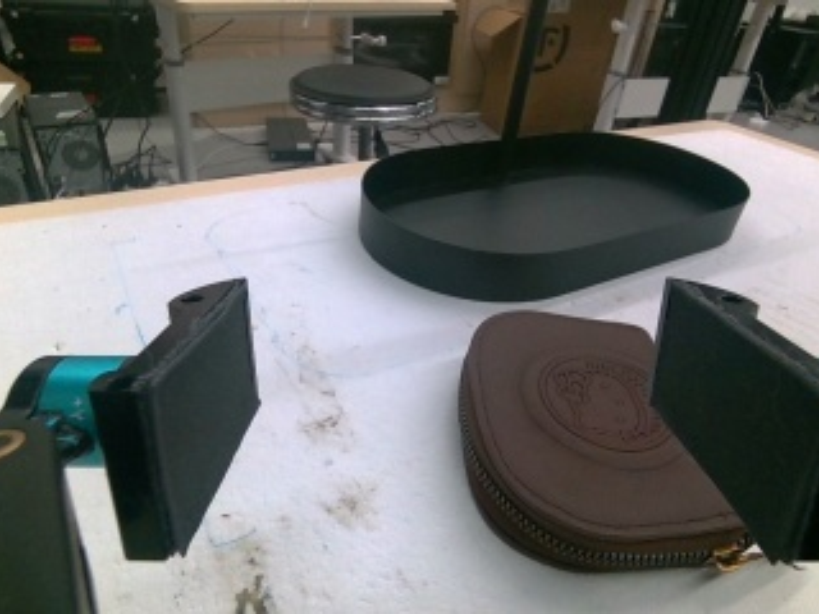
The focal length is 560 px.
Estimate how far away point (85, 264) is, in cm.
29.5
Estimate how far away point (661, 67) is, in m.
2.208
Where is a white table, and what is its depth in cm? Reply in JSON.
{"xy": [19, 292], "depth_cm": 27.1}
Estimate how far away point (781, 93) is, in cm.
330.8
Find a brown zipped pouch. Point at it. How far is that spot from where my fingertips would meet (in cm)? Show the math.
Where the fingertips would meet: at (452, 343), depth ≈ 11.4 cm
Brown zipped pouch: at (579, 436), depth ≈ 18.4 cm
Forward = object depth - fingertip depth = 18.4 - 11.4 = 7.0 cm
Right of the fingertips ≈ 4.8 cm
Down from the fingertips ≈ 3.5 cm
Straight-line distance = sqrt(forward^2 + right^2 + down^2) = sqrt(7.0^2 + 4.8^2 + 3.5^2) = 9.2 cm
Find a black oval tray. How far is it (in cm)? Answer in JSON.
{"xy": [554, 236], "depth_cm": 36.9}
